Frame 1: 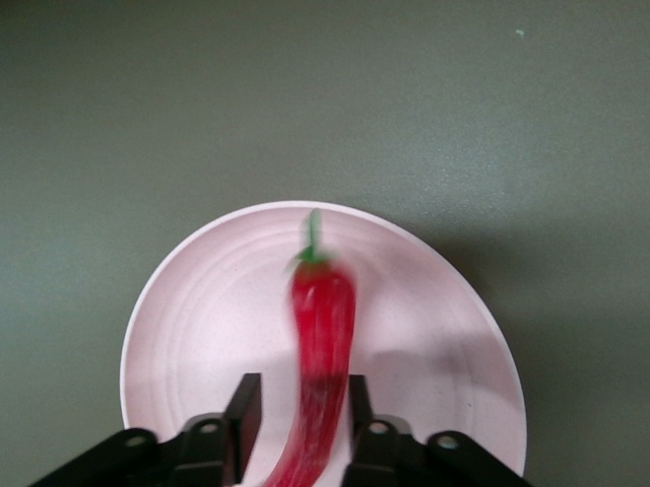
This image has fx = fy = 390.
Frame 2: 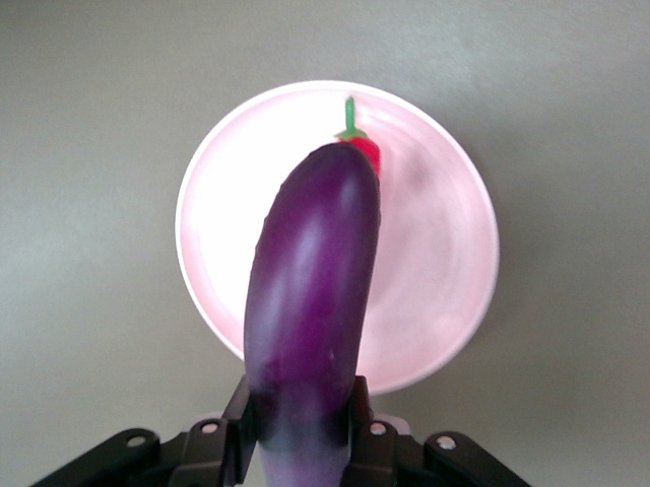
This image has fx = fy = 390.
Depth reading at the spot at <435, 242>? 23.4 centimeters
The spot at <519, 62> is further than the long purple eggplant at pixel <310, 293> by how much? 10.0 centimeters
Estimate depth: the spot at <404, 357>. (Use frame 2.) 25.5 centimeters
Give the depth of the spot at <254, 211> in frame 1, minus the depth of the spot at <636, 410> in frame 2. -7.4 centimeters
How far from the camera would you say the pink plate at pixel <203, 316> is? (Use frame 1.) 20.5 centimeters
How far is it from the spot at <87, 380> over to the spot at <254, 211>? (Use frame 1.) 16.5 centimeters
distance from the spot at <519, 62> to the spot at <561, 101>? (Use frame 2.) 3.1 centimeters
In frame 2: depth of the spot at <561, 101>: 20.6 centimeters
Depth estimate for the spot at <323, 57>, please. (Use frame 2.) 22.2 centimeters
